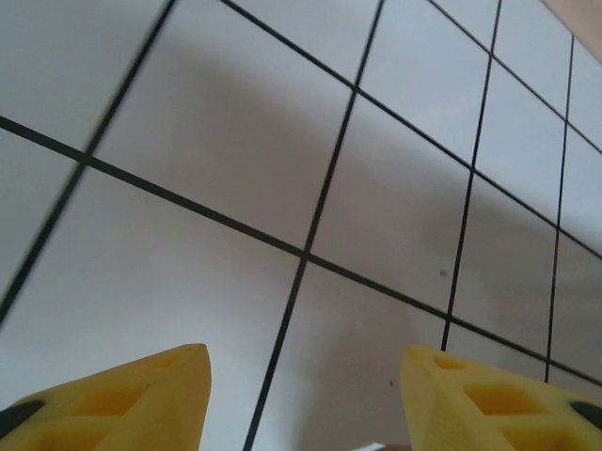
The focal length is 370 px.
Check the photo: how much farther is the surface at (186,25) than the surface at (58,307)? -> approximately 0.038 meters
Check the photo: how much farther is the surface at (594,227) than the surface at (267,170)? -> approximately 0.134 meters
Check the photo: how much farther is the surface at (537,326) than the surface at (207,132)? -> approximately 0.089 meters
